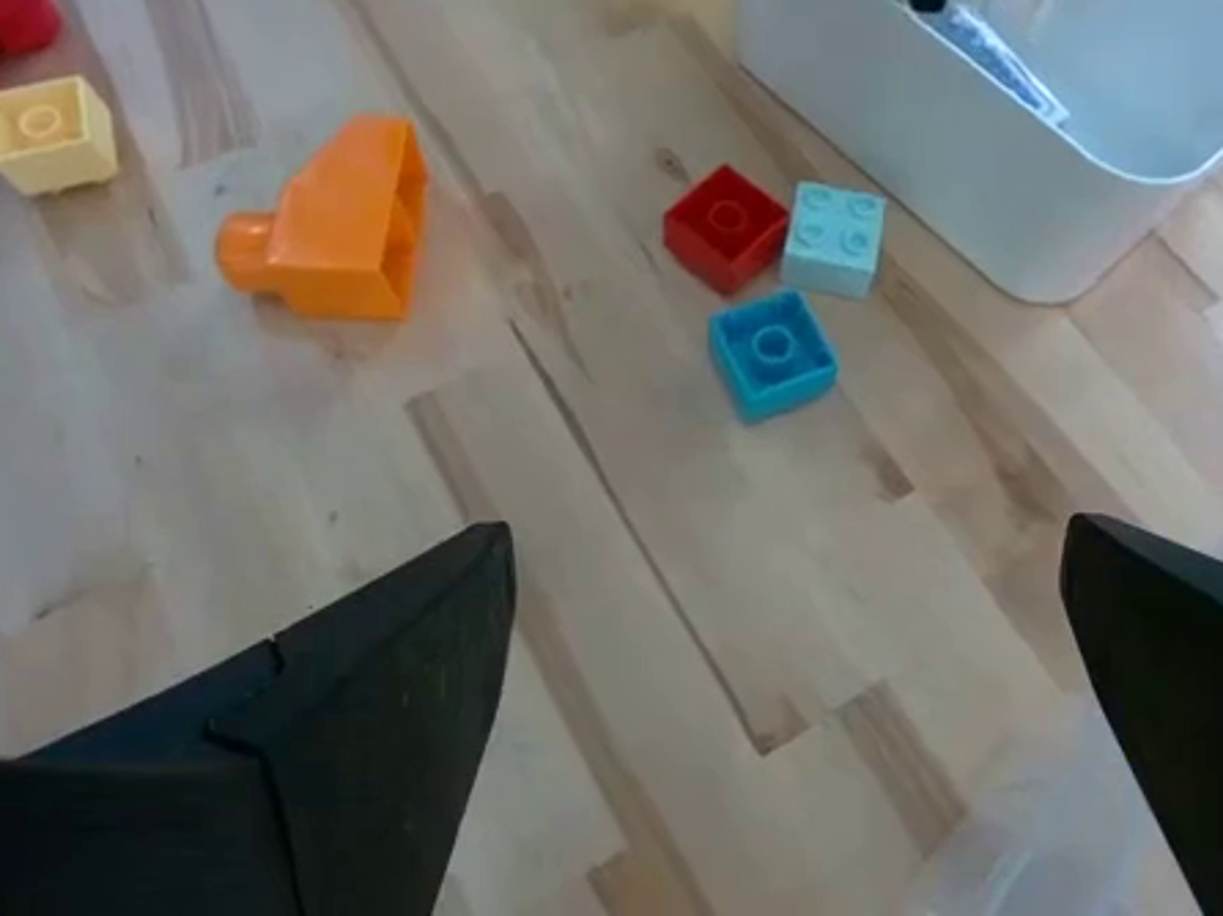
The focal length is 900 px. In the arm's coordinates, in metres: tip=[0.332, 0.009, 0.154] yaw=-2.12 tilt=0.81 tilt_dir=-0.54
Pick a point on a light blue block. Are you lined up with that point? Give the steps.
Light blue block: at (774, 355)
Where the gripper would land if lowered vertically: (765, 729)
Error right in the image ~ 0.004 m
Error up in the image ~ 0.116 m
Image right, in the arm's axes = (cos(yaw), sin(yaw)) = (cos(-2.12), sin(-2.12)) = (-0.522, -0.853)
Image up, in the arm's axes = (-sin(yaw), cos(yaw)) = (0.853, -0.522)
Move = error right * image right + error up * image up = 0.004 * (-0.522, -0.853) + 0.116 * (0.853, -0.522) = (0.097, -0.064) m
Goal = tip + move = (0.332, 0.009) + (0.097, -0.064) = (0.429, -0.055) m
Distance to move = sqrt(0.097**2 + (-0.064)**2) = 0.116 m
Lined up (within 0.02 m)? 0.116 >= 0.02, so no
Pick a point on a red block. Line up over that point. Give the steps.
Red block: at (725, 220)
Where the gripper would land if lowered vertically: (765, 729)
Error right in the image ~ -0.013 m
Error up in the image ~ 0.167 m
Image right, in the arm's axes = (cos(yaw), sin(yaw)) = (cos(-2.12), sin(-2.12)) = (-0.522, -0.853)
Image up, in the arm's axes = (-sin(yaw), cos(yaw)) = (0.853, -0.522)
Move = error right * image right + error up * image up = -0.013 * (-0.522, -0.853) + 0.167 * (0.853, -0.522) = (0.149, -0.076) m
Goal = tip + move = (0.332, 0.009) + (0.149, -0.076) = (0.481, -0.067) m
Distance to move = sqrt(0.149**2 + (-0.076)**2) = 0.167 m
Lined up already (within 0.02 m)? 0.167 >= 0.02, so no
